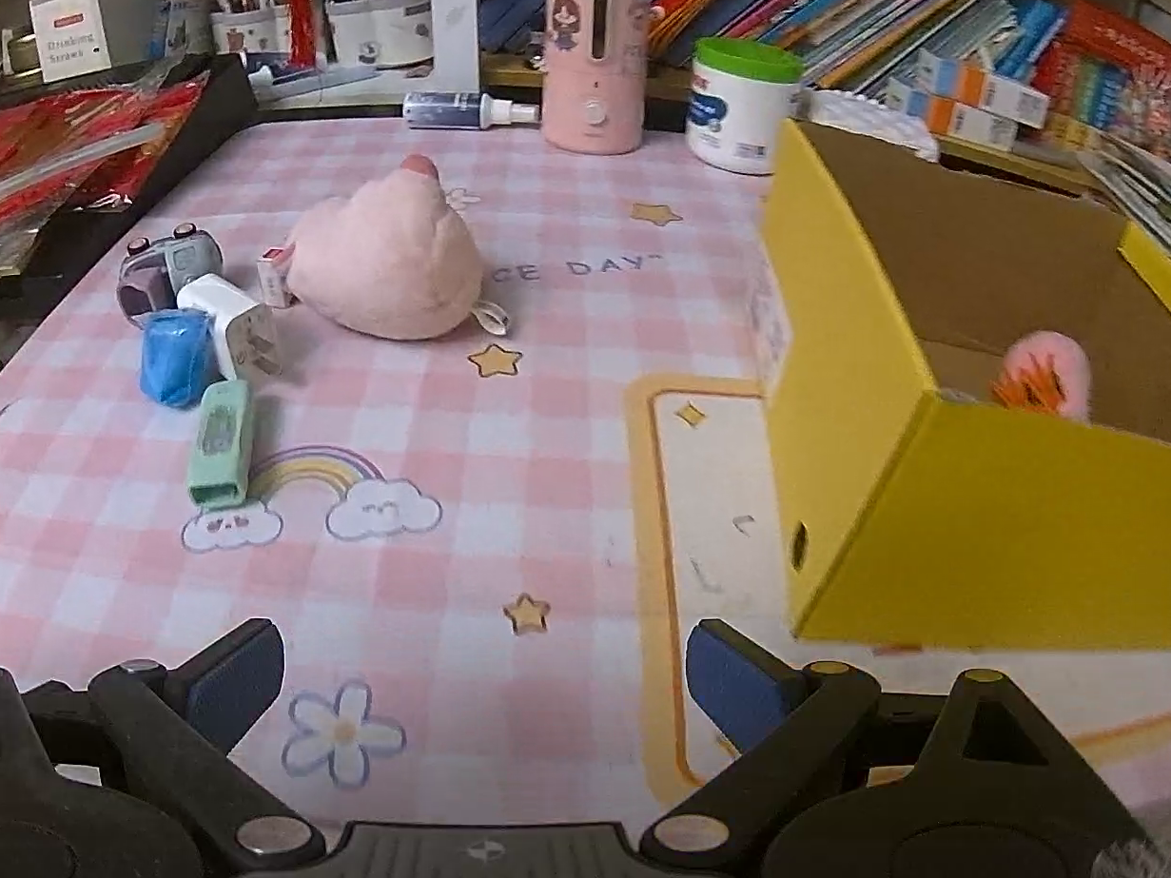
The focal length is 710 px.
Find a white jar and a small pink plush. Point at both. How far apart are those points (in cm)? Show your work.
White jar: pixel (747, 87), depth: about 47.1 cm
Small pink plush: pixel (388, 263), depth: about 31.2 cm
Offset in the image plane: about 31.9 cm
Depth offset = 47.1 - 31.2 = 15.9 cm
Straight-line distance = sqrt(offset in the image plane^2 + depth offset^2) = sqrt(31.9^2 + 15.9^2) = 35.6 cm
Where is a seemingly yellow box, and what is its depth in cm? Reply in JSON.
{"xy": [943, 517], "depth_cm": 17.9}
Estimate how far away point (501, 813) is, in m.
0.199
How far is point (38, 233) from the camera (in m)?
0.378
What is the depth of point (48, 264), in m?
0.434
